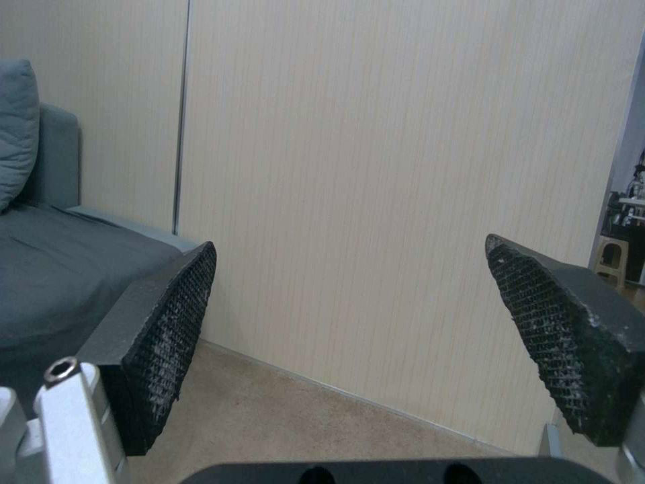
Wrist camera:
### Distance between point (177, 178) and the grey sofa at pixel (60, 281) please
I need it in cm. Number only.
52

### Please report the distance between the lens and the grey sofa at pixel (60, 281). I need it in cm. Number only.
71

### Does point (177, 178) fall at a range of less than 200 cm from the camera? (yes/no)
Yes.

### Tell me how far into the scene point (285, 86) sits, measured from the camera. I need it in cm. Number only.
104

